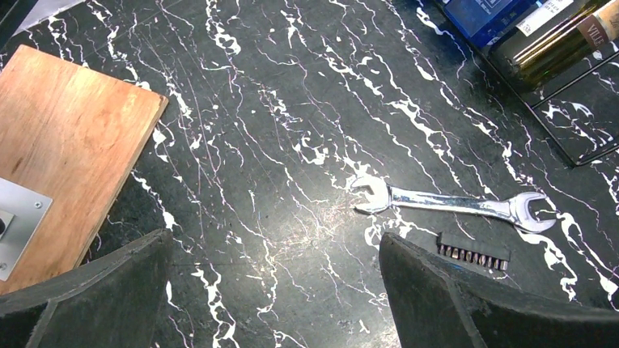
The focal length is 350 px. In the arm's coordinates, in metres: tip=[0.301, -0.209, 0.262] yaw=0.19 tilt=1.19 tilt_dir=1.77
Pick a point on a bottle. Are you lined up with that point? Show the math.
Bottle: at (568, 27)
Spot straight below the gripper: (280, 281)
Gap right in the image ≈ 0.295 m
Gap up in the image ≈ 0.244 m
Image right, in the arm's axes = (cos(yaw), sin(yaw)) = (cos(0.19), sin(0.19)) = (0.982, 0.189)
Image up, in the arm's axes = (-sin(yaw), cos(yaw)) = (-0.189, 0.982)
Move = gap right × image right + gap up × image up = 0.295 × (0.982, 0.189) + 0.244 × (-0.189, 0.982) = (0.244, 0.295) m
Goal = tip + move = (0.301, -0.209) + (0.244, 0.295) = (0.545, 0.086) m
Length of the move = √(0.244² + 0.295²) = 0.383 m
Lined up (within 0.02 m)? 0.383 ≥ 0.02, so no
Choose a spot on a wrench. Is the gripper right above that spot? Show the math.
Wrench: at (387, 196)
Spot straight below the gripper: (280, 281)
Gap right in the image ≈ 0.124 m
Gap up in the image ≈ 0.095 m
Image right, in the arm's axes = (cos(yaw), sin(yaw)) = (cos(0.19), sin(0.19)) = (0.982, 0.189)
Image up, in the arm's axes = (-sin(yaw), cos(yaw)) = (-0.189, 0.982)
Move = gap right × image right + gap up × image up = 0.124 × (0.982, 0.189) + 0.095 × (-0.189, 0.982) = (0.104, 0.117) m
Goal = tip + move = (0.301, -0.209) + (0.104, 0.117) = (0.405, -0.092) m
Length of the move = √(0.104² + 0.117²) = 0.157 m
Lined up (within 0.02 m)? 0.157 ≥ 0.02, so no
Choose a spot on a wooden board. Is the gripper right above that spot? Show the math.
Wooden board: at (56, 129)
Spot straight below the gripper: (280, 281)
Gap right in the image ≈ -0.277 m
Gap up in the image ≈ 0.181 m
Image right, in the arm's axes = (cos(yaw), sin(yaw)) = (cos(0.19), sin(0.19)) = (0.982, 0.189)
Image up, in the arm's axes = (-sin(yaw), cos(yaw)) = (-0.189, 0.982)
Move = gap right × image right + gap up × image up = -0.277 × (0.982, 0.189) + 0.181 × (-0.189, 0.982) = (-0.306, 0.125) m
Goal = tip + move = (0.301, -0.209) + (-0.306, 0.125) = (-0.005, -0.084) m
Length of the move = √((-0.306)² + 0.125²) = 0.331 m
Lined up (within 0.02 m)? 0.331 ≥ 0.02, so no
